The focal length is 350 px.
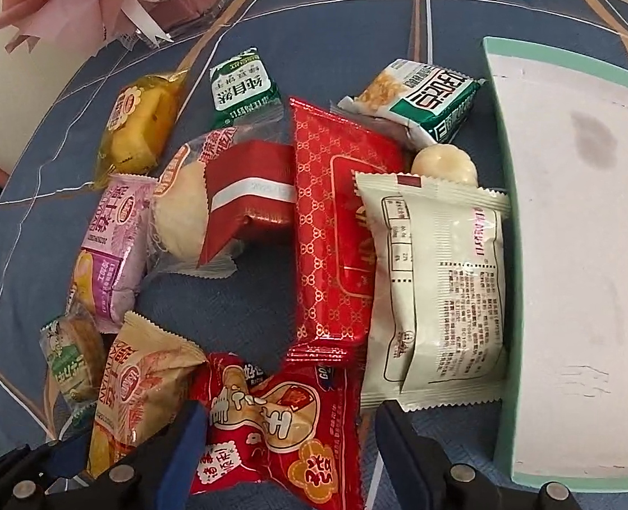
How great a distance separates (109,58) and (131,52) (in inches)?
3.54

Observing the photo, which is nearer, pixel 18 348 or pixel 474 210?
pixel 474 210

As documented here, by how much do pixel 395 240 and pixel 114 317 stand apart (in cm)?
15.5

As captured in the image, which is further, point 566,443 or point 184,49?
point 184,49

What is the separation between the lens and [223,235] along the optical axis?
0.410ft

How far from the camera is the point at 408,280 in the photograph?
111 mm

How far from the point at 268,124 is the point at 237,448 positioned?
0.441 feet

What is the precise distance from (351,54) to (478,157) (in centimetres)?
13.0

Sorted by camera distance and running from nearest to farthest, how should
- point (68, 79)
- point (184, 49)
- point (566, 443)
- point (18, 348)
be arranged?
point (566, 443) < point (18, 348) < point (184, 49) < point (68, 79)

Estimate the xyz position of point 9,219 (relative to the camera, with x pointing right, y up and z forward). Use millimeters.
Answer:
(-419, 76, 342)

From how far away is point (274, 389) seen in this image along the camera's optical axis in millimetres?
113

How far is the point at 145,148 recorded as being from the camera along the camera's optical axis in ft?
0.714

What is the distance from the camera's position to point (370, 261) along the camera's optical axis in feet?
0.421

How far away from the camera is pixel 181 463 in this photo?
0.075 meters

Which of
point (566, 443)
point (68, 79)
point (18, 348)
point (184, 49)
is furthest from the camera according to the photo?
point (68, 79)

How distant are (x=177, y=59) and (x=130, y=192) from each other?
23.0 cm

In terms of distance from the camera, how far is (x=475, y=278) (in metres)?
0.116

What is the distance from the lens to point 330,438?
0.332ft

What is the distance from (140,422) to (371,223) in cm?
12.8

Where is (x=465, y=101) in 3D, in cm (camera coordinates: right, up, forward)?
(7.9, 8.4, 15.7)

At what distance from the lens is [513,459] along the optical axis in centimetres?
8.3

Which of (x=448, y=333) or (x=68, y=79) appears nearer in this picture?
(x=448, y=333)

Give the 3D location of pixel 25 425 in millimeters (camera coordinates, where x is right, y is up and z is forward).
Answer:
(-245, -132, 188)
